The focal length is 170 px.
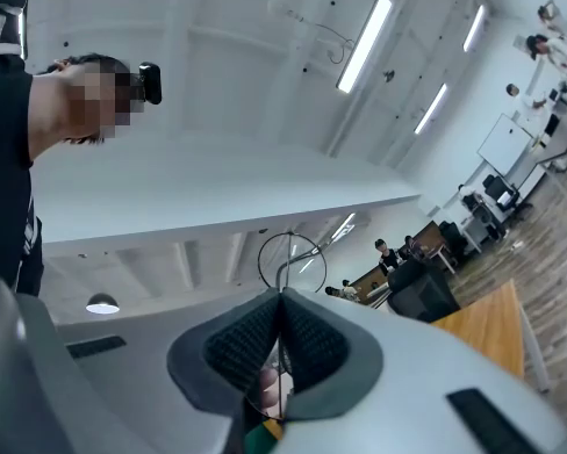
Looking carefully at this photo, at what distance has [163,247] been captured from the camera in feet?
10.26

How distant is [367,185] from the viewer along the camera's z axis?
287.1cm

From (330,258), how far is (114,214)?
21.332ft

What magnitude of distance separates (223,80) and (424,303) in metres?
3.10

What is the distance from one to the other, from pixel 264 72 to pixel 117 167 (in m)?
2.05

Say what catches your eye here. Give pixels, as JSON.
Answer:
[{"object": "glasses", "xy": [289, 256]}]

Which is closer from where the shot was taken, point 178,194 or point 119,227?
point 119,227

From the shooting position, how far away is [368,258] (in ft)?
18.24

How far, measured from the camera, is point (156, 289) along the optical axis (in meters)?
4.14

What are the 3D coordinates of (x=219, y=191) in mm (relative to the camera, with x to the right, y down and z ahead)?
(-625, -341, 1605)

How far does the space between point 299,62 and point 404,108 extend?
2.65m

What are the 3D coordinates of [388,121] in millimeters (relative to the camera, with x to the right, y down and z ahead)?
(2224, -2128, 2941)

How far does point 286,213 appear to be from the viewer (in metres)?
1.75

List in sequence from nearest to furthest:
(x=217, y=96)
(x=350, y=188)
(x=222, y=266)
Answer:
1. (x=217, y=96)
2. (x=350, y=188)
3. (x=222, y=266)

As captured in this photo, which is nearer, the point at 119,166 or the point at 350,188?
the point at 119,166

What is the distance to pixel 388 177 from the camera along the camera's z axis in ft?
11.76

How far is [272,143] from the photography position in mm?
2518

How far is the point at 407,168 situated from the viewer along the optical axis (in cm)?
401.5
